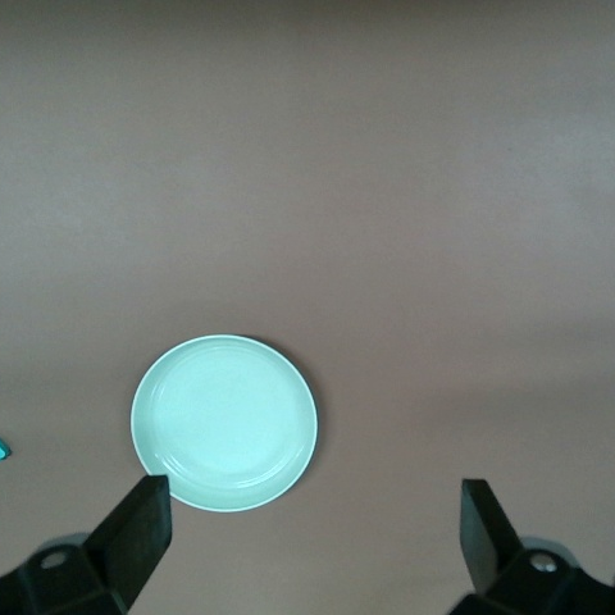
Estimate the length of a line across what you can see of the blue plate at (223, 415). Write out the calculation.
True size ≈ 19.8 cm
Edges: (160, 358), (288, 487)
Size in the image = √((288 - 160)² + (487 - 358)²) = 182 px
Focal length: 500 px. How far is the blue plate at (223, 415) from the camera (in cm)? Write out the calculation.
Distance = focal length × true size / size in the image = 500 × 19.8 / 182 = 54.4 cm
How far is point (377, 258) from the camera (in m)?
0.539
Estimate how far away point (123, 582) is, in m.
0.119
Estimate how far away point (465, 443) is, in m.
0.569
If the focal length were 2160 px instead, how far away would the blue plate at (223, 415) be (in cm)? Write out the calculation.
Distance = focal length × true size / size in the image = 2160 × 19.8 / 182 = 235.0 cm
